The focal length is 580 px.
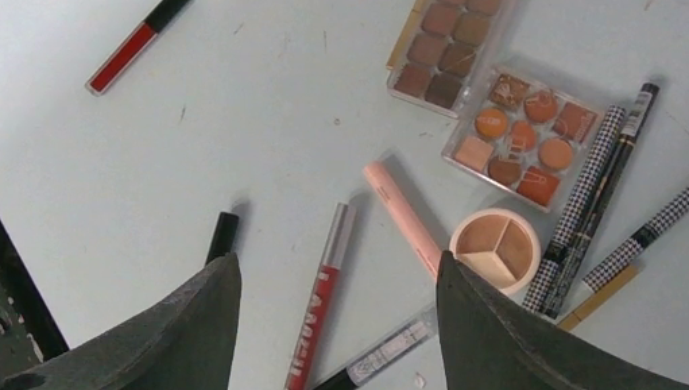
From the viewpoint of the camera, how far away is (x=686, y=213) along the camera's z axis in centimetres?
31.1

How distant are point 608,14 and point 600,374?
32.0 centimetres

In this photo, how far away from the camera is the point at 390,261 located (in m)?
0.352

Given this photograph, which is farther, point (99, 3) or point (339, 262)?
point (99, 3)

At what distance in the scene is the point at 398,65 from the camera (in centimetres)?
36.7

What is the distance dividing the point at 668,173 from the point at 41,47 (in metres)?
0.458

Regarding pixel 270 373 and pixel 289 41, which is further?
pixel 289 41

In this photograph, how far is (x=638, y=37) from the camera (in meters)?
0.335

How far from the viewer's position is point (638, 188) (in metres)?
0.321

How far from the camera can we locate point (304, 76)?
0.392 m

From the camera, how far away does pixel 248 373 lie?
0.365m

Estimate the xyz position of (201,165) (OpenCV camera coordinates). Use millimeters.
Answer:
(-99, -20, 402)

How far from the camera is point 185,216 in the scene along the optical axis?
1.308 ft

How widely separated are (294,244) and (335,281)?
0.127ft

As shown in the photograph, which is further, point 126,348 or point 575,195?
point 575,195

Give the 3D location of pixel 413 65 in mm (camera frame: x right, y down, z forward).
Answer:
(43, -81, 365)

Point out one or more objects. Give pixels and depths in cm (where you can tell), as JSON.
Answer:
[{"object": "round compact", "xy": [495, 248], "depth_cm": 32.4}, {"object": "pink tube", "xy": [402, 215], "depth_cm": 34.5}, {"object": "clear black-capped tube", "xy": [368, 363]}, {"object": "red gloss tube", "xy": [314, 312], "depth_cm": 34.9}]

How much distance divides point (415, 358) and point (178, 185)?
0.198m
